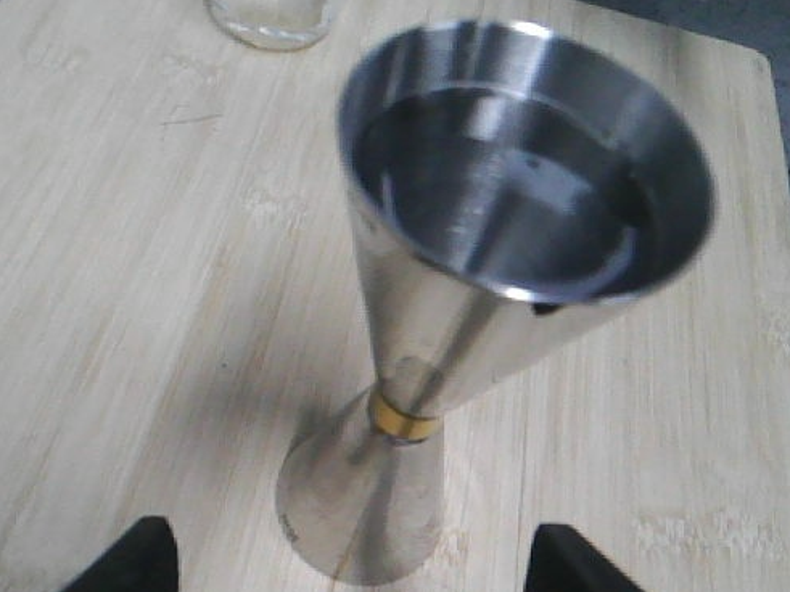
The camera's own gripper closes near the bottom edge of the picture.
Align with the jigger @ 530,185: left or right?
right
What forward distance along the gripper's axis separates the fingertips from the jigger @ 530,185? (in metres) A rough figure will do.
0.02 metres
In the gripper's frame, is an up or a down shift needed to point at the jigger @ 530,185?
up
